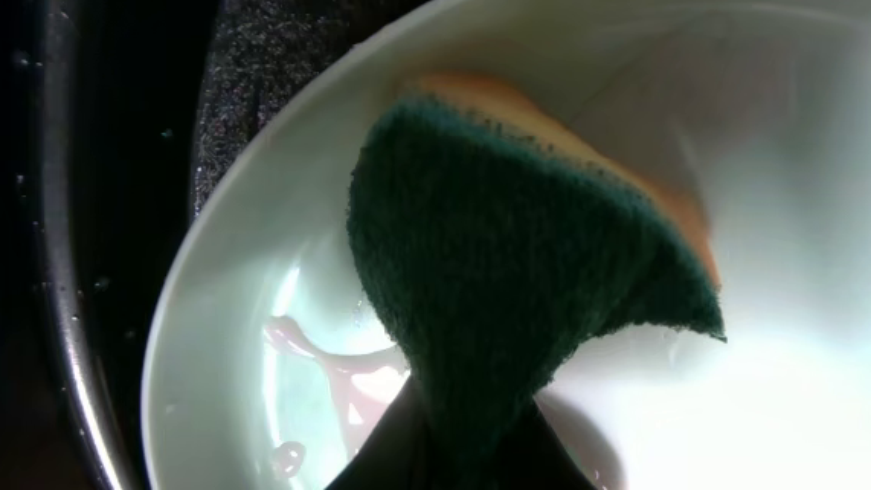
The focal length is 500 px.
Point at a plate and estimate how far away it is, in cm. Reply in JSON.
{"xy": [736, 60], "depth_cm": 7.6}
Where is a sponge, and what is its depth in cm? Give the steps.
Location: (525, 251)
Opposite edges: (429, 77), (576, 346)
Apparent size = √((576 − 429)² + (346 − 77)²) = 307 px
Actual size ≈ 4.6 cm
Distance from the camera = focal length × actual size / apparent size = 500 × 4.6 / 307 = 7.5 cm
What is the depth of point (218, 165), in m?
0.08
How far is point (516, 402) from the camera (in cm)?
7.5
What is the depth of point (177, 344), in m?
0.09
